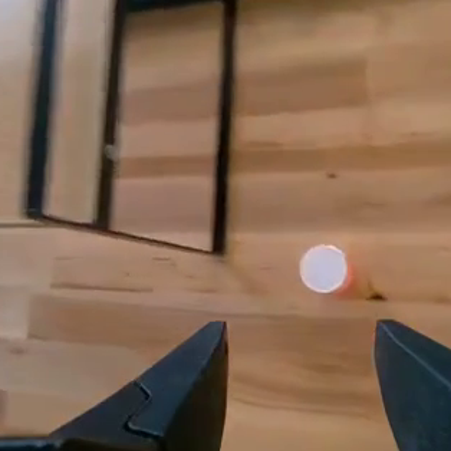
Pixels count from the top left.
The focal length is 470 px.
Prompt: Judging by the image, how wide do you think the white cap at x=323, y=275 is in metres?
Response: 0.026

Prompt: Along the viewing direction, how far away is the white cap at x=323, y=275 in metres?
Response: 0.259

